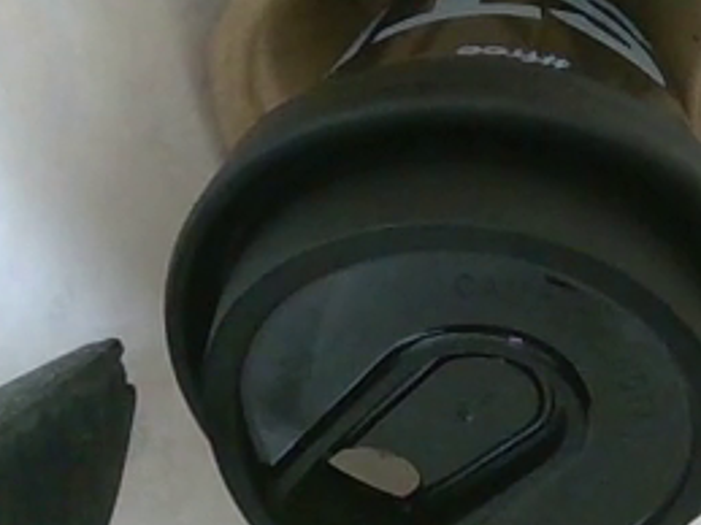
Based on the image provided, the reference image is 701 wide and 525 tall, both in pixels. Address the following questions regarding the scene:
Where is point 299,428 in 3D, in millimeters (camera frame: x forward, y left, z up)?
(147, 7, -23)

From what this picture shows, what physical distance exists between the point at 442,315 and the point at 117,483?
0.054 meters

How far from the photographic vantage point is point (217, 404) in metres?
0.142

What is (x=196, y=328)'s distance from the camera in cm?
14.9

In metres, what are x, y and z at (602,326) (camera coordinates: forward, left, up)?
(0.130, -0.031, -0.008)

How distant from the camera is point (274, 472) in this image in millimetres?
149

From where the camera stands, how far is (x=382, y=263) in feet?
0.425

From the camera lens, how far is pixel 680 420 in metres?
0.136

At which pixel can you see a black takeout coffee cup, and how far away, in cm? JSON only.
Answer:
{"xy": [464, 382], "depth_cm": 13.8}

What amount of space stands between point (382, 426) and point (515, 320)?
2.5cm

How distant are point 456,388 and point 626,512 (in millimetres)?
32

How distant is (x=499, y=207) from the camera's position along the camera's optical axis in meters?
0.125

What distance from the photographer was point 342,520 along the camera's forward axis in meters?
0.157

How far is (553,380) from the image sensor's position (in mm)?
133

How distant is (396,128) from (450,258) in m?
0.019
